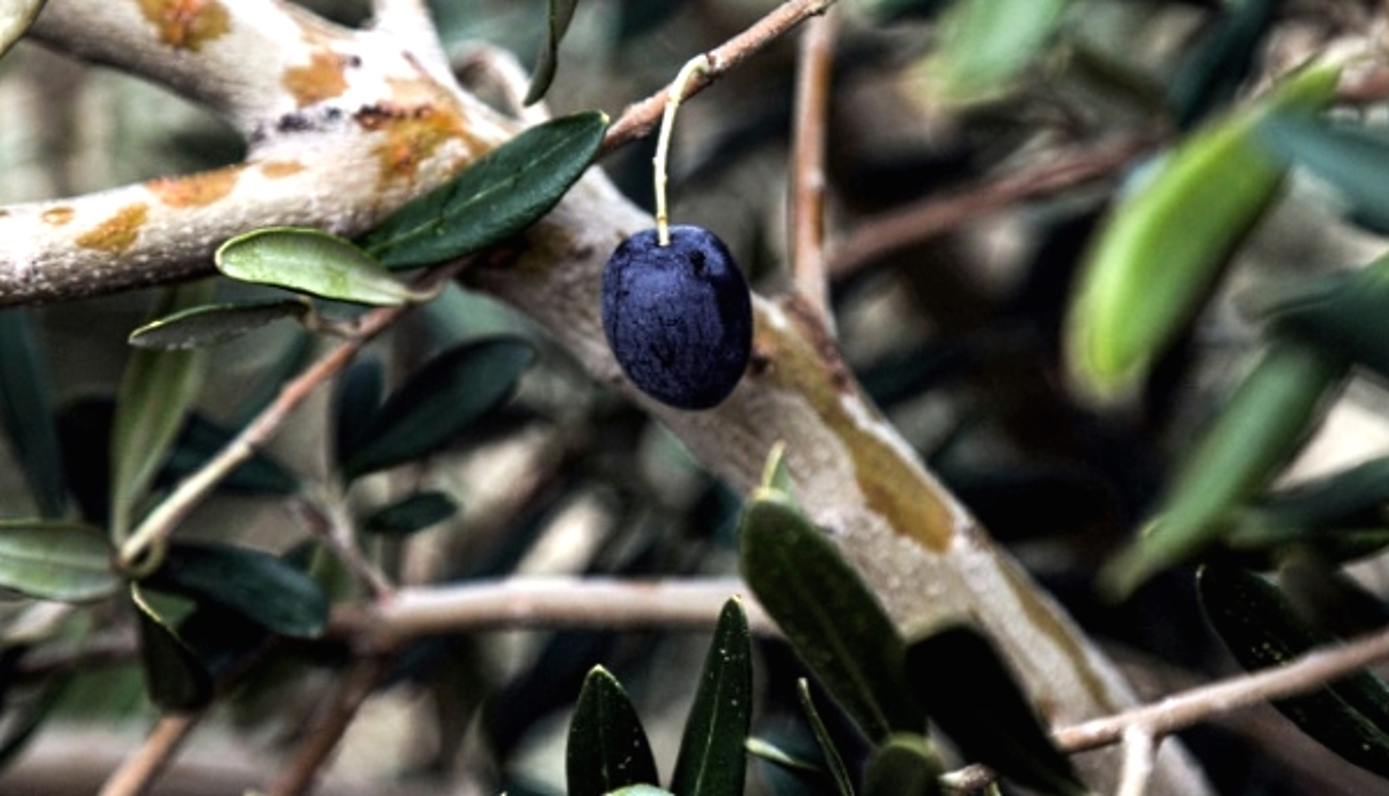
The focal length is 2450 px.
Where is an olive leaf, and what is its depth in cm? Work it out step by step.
Location: (151, 408)
Edges: (116, 537), (193, 283)
Apparent span = sqrt((193 - 116)^2 + (537 - 283)^2) = 265 px
Actual span ≈ 3.3 cm
Distance = focal length * actual span / apparent span = 2450 * 3.3 / 265 = 30.5 cm
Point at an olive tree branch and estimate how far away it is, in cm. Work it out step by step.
Location: (811, 165)
Edges: (813, 19), (825, 322)
Apparent span = sqrt((825 - 813)^2 + (322 - 19)^2) = 303 px
Actual span ≈ 3.8 cm
Distance = focal length * actual span / apparent span = 2450 * 3.8 / 303 = 30.7 cm
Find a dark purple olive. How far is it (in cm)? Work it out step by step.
Location: (679, 315)
Edges: (651, 230), (707, 408)
Apparent span = sqrt((707 - 651)^2 + (408 - 230)^2) = 187 px
Actual span ≈ 1.9 cm
Distance = focal length * actual span / apparent span = 2450 * 1.9 / 187 = 24.9 cm
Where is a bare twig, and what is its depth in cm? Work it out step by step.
Location: (547, 605)
Edges: (334, 614), (751, 600)
Apparent span = sqrt((751 - 334)^2 + (614 - 600)^2) = 417 px
Actual span ≈ 5.5 cm
Distance = focal length * actual span / apparent span = 2450 * 5.5 / 417 = 32.3 cm
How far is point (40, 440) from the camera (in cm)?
32.6
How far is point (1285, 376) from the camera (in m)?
0.206
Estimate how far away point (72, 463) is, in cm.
32.9
